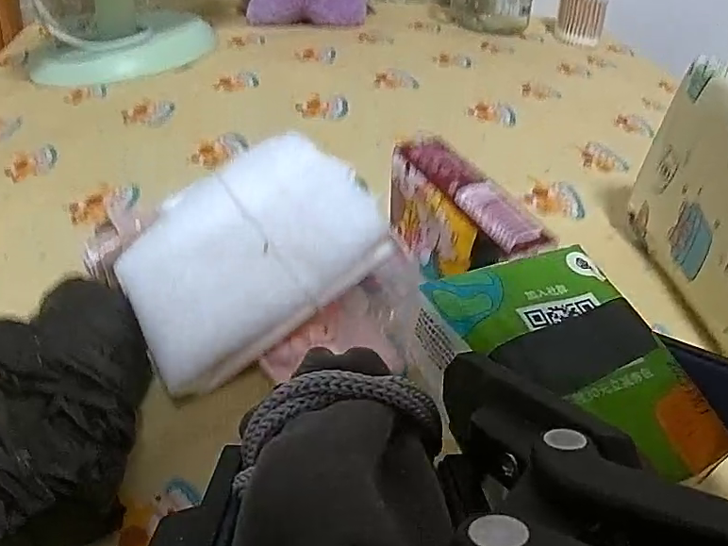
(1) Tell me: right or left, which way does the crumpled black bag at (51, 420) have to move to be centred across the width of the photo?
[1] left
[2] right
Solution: 2
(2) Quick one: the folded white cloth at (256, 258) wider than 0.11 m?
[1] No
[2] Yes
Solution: 1
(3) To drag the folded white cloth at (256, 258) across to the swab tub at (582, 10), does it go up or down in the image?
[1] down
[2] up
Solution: 2
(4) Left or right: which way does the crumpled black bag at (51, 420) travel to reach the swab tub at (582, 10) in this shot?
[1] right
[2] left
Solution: 1
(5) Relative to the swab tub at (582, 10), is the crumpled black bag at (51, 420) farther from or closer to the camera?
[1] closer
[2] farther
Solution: 1
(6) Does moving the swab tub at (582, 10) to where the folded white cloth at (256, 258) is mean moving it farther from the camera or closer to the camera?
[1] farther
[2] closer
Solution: 2
